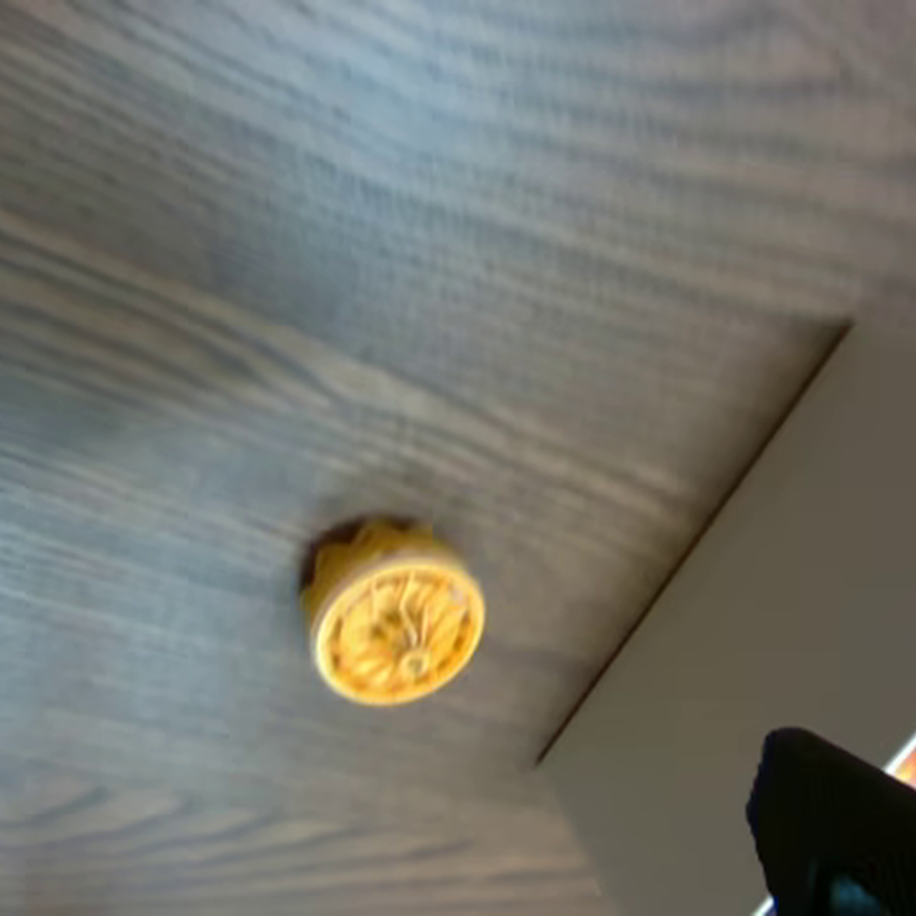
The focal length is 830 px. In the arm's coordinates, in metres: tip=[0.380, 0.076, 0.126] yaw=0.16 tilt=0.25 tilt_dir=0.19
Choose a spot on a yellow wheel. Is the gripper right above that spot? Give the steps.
Yellow wheel: at (393, 606)
Spot straight below the gripper: (222, 369)
Error right in the image ≈ 0.041 m
Error up in the image ≈ -0.065 m
Image right, in the arm's axes = (cos(yaw), sin(yaw)) = (cos(0.16), sin(0.16)) = (0.987, 0.159)
Image up, in the arm's axes = (-sin(yaw), cos(yaw)) = (-0.159, 0.987)
Move = error right × image right + error up × image up = 0.041 × (0.987, 0.159) + (-0.065) × (-0.159, 0.987) = (0.051, -0.058) m
Target = tip + move = (0.380, 0.076) + (0.051, -0.058) = (0.431, 0.018) m
Length of the move = √(0.051² + (-0.058)²) = 0.077 m
Lined up (within 0.02 m)? 0.077 ≥ 0.02, so no
